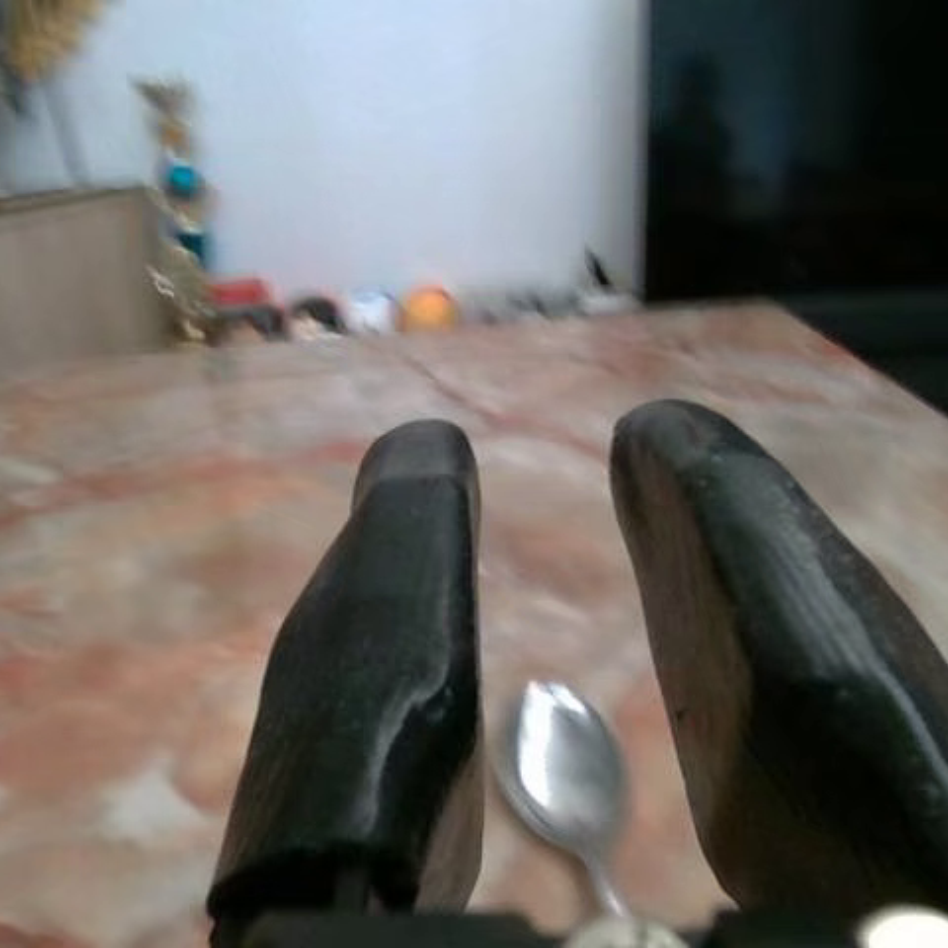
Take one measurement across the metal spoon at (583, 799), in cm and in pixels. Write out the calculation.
Physical span ≈ 4.0 cm
Endpoints: (506, 800), (627, 799)
Span in the image = √((627 - 506)² + (800 - 799)²) = 121 px
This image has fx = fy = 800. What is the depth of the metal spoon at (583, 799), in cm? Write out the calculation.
Distance = focal length × physical span / span in the image = 800 × 4.0 / 121 = 26.4 cm
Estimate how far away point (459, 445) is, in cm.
9.5
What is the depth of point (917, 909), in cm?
6.0
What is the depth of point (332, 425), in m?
0.654
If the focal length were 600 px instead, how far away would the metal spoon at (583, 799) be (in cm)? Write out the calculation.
Distance = focal length × physical span / span in the image = 600 × 4.0 / 121 = 19.8 cm
